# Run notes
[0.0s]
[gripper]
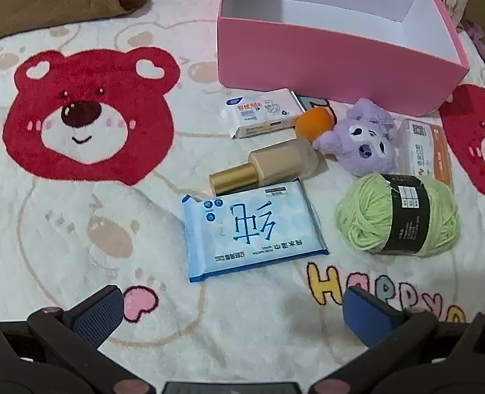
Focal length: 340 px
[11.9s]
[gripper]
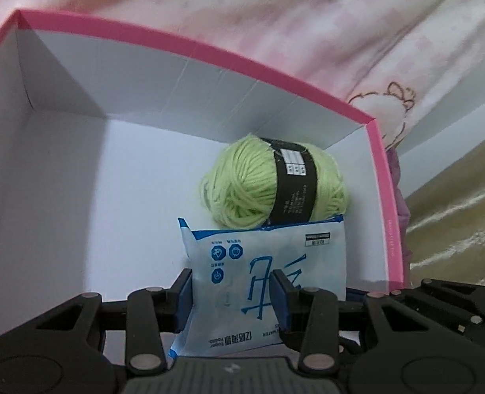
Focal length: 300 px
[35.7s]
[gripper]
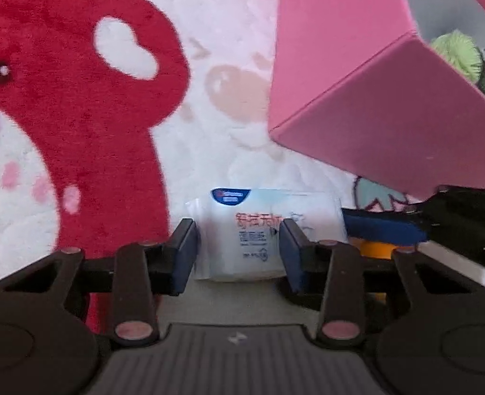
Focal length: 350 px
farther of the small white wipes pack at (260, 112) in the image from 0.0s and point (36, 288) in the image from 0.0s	small white wipes pack at (260, 112) in the image from 0.0s
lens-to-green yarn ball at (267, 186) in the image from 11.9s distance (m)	0.203
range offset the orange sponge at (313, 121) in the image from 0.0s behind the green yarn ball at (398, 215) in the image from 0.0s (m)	0.057
